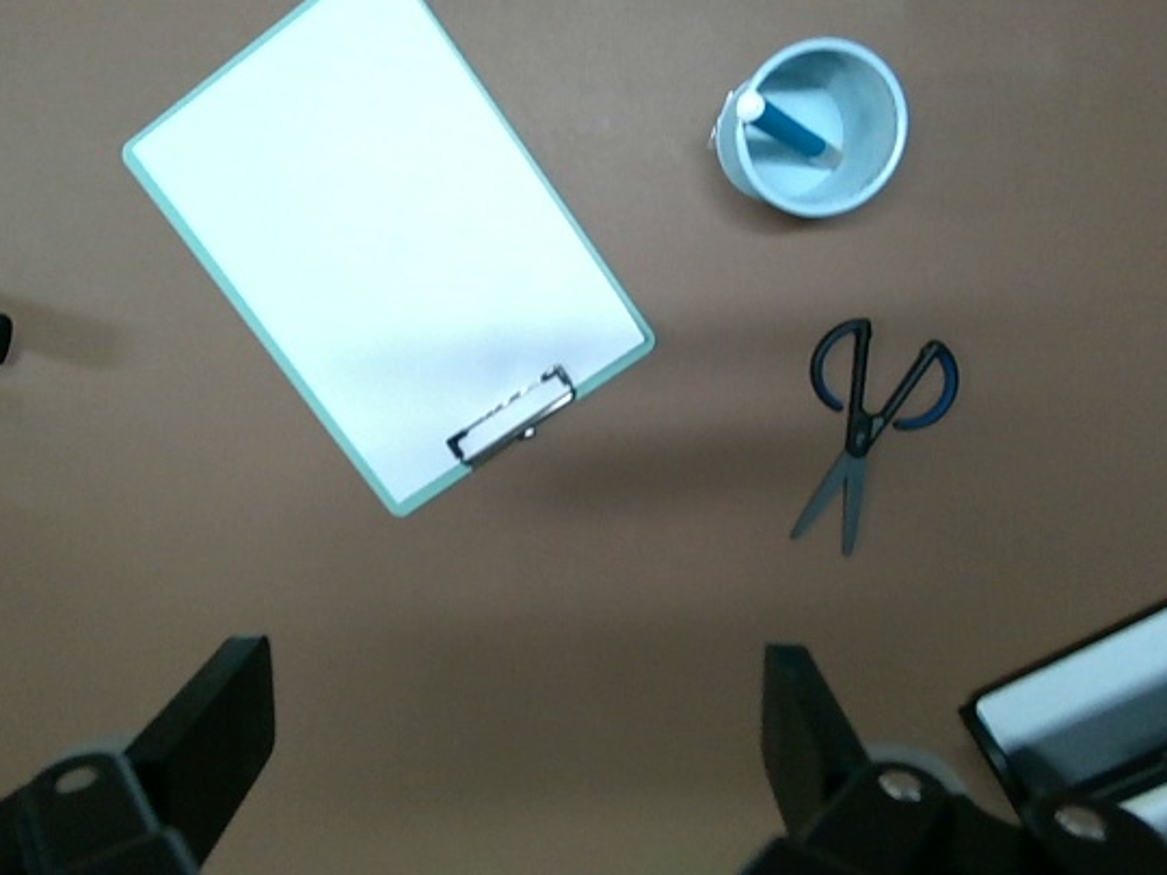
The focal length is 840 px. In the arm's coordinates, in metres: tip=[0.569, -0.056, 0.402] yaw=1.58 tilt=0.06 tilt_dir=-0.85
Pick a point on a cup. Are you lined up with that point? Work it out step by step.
Cup: at (837, 96)
Going straight down, the gripper lands at: (585, 356)
Gap right in the image ≈ 0.157 m
Gap up in the image ≈ 0.163 m
Image right, in the arm's axes = (cos(yaw), sin(yaw)) = (cos(1.58), sin(1.58)) = (-0.009, 1.000)
Image up, in the arm's axes = (-sin(yaw), cos(yaw)) = (-1.000, -0.009)
Move = gap right × image right + gap up × image up = 0.157 × (-0.009, 1.000) + 0.163 × (-1.000, -0.009) = (-0.164, 0.156) m
Goal = tip + move = (0.569, -0.056) + (-0.164, 0.156) = (0.405, 0.100) m
Length of the move = √((-0.164)² + 0.156²) = 0.226 m
Lined up (within 0.02 m)? 0.226 ≥ 0.02, so no
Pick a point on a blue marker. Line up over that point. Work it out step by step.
Blue marker: at (755, 109)
Going straight down, the gripper lands at: (585, 356)
Gap right in the image ≈ 0.090 m
Gap up in the image ≈ 0.142 m
Image right, in the arm's axes = (cos(yaw), sin(yaw)) = (cos(1.58), sin(1.58)) = (-0.009, 1.000)
Image up, in the arm's axes = (-sin(yaw), cos(yaw)) = (-1.000, -0.009)
Move = gap right × image right + gap up × image up = 0.090 × (-0.009, 1.000) + 0.142 × (-1.000, -0.009) = (-0.143, 0.089) m
Goal = tip + move = (0.569, -0.056) + (-0.143, 0.089) = (0.426, 0.033) m
Length of the move = √((-0.143)² + 0.089²) = 0.168 m
Lined up before moving (within 0.02 m)? 0.168 ≥ 0.02, so no
